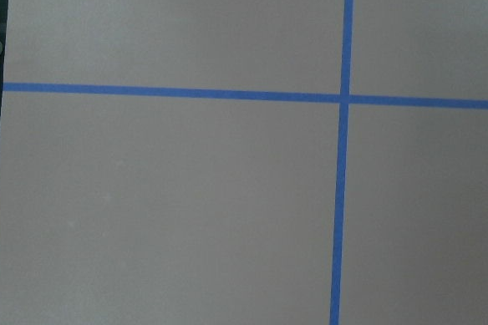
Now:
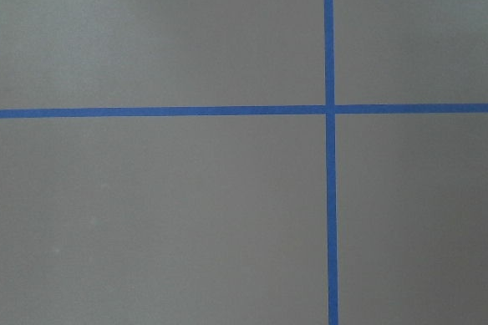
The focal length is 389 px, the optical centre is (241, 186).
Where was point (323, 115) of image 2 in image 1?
[337, 104]
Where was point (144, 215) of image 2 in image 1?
[158, 194]
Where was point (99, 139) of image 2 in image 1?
[115, 116]
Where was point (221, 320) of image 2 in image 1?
[228, 297]
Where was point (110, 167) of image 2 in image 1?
[126, 145]
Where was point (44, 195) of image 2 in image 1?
[60, 170]
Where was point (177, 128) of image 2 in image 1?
[193, 110]
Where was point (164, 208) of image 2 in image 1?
[177, 188]
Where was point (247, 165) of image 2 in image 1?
[260, 150]
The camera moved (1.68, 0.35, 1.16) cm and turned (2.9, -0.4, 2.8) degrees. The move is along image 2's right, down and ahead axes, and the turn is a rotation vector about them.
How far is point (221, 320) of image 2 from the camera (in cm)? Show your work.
In image 1: (228, 297)
Lens distortion: small
Corrected for the turn = (228, 297) rotated by (-2.9, 0.4, -2.8) degrees = (237, 319)
Parallax in x = 237 − 221 = 16 px
Pixels from centre = 237 − 241 = -4 px
Depth = (focal length × move right − pixels from centre × move ahead) ÷ parallax = (389 × 1.68 − (-4) × 1.16) ÷ 16 = (653.52 − (-4.64)) ÷ 16 = 658.16 ÷ 16 = 41.1 cm
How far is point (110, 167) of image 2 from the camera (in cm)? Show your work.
In image 1: (126, 145)
Lens distortion: small
Corrected for the turn = (126, 145) rotated by (-2.9, 0.4, -2.8) degrees = (128, 170)
Parallax in x = 128 − 110 = 18 px
Pixels from centre = 128 − 241 = -113 px
Depth = (focal length × move right − pixels from centre × move ahead) ÷ parallax = (389 × 1.68 − (-113) × 1.16) ÷ 18 = (653.52 − (-131.08)) ÷ 18 = 784.6 ÷ 18 = 43.6 cm
